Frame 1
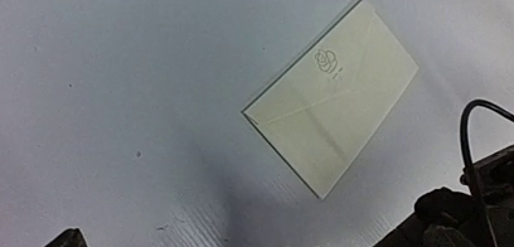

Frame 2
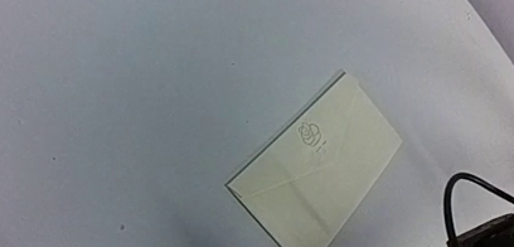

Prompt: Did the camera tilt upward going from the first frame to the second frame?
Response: yes

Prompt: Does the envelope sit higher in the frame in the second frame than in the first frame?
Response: no

